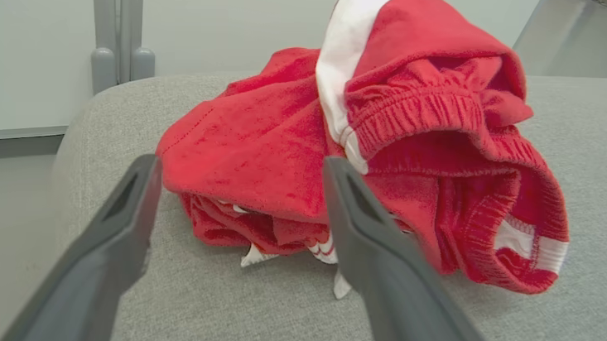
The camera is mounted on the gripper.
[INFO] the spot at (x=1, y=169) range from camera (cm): 65.3
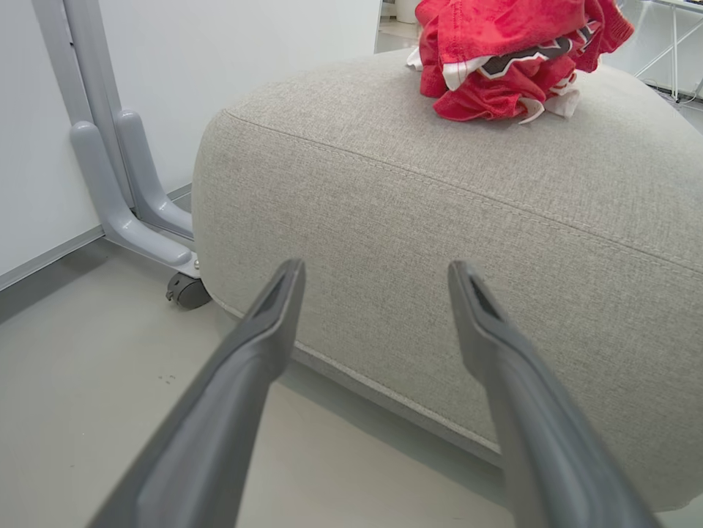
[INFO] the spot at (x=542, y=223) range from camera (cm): 23.5
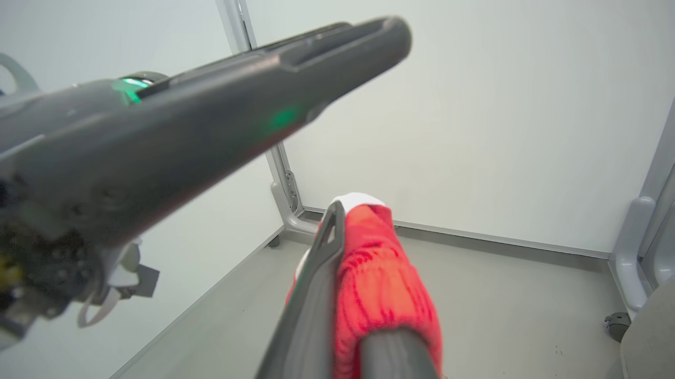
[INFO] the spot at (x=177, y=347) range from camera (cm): 67.9
